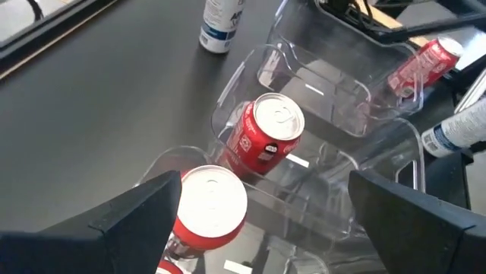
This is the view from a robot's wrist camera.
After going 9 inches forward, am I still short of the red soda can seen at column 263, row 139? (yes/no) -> no
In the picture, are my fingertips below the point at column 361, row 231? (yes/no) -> no
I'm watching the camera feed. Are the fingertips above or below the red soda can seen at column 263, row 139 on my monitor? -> below
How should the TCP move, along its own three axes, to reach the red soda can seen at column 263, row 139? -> right 0.3 inches, down 0.9 inches, forward 4.8 inches
